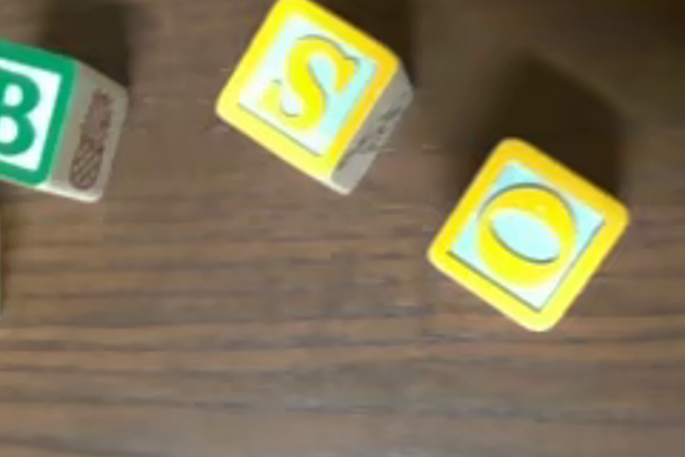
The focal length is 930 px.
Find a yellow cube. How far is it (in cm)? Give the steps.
Location: (535, 227)
Opposite edges: (485, 301), (571, 173)
Apparent size = √((571 - 485)² + (301 - 173)²) = 154 px
Actual size ≈ 3.0 cm
Depth = focal length · actual size / apparent size = 930 · 3.0 / 154 = 18.1 cm
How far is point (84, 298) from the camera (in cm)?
24.3
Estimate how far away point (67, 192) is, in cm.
22.3
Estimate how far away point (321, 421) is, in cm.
22.9
